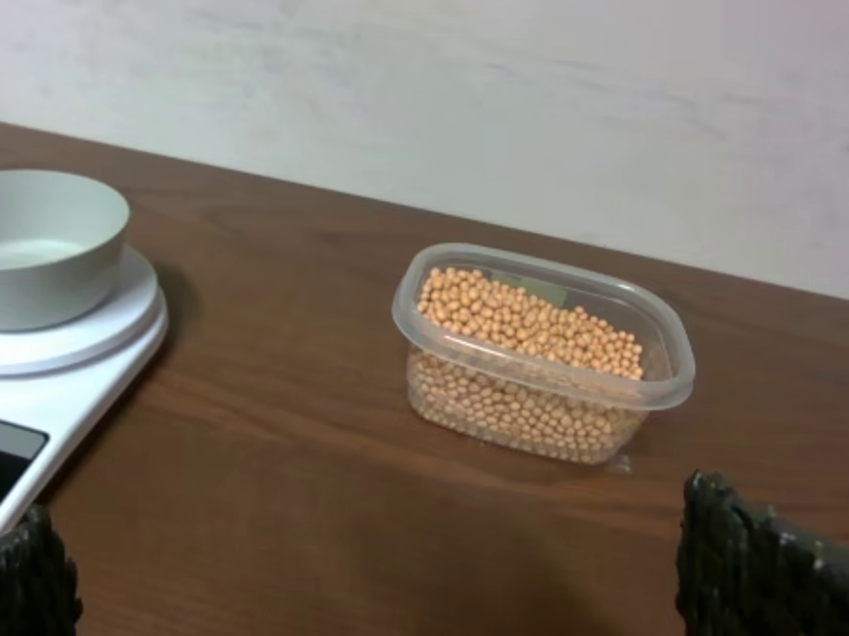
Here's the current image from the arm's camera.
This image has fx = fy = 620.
> If this photo were placed immediately to the left of another photo, would the bowl at (4, 238) be closer to the join than to this photo's outer edge?
No.
> If this photo were placed immediately to the right of another photo, would the bowl at (4, 238) be closer to the join than to this photo's outer edge?
Yes.
